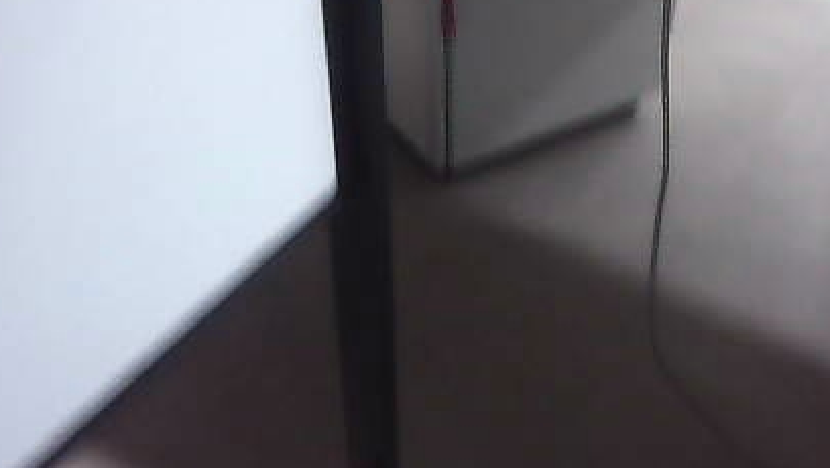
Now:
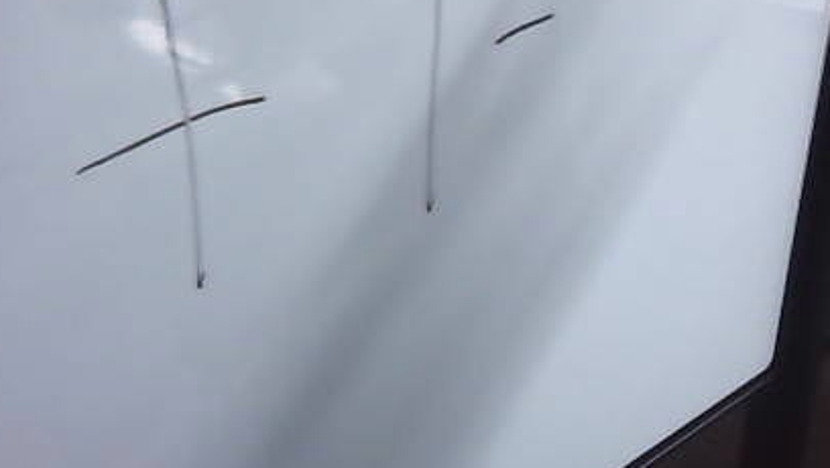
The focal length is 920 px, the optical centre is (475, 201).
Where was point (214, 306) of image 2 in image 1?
out of view
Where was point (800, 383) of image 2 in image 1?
[370, 200]
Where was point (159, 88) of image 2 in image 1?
out of view
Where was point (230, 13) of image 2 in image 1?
out of view
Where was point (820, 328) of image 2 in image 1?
[377, 138]
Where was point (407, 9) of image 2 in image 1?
out of view
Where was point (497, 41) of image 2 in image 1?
out of view
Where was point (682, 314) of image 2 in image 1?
[203, 143]
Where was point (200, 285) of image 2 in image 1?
out of view
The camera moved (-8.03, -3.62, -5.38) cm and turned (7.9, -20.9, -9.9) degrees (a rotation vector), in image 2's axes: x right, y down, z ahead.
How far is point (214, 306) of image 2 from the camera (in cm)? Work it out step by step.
Match in image 1: out of view, so can't triangulate
Depth ≈ 32.0 cm
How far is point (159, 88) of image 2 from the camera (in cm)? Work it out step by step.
Match in image 1: out of view, so can't triangulate
Depth ≈ 27.8 cm
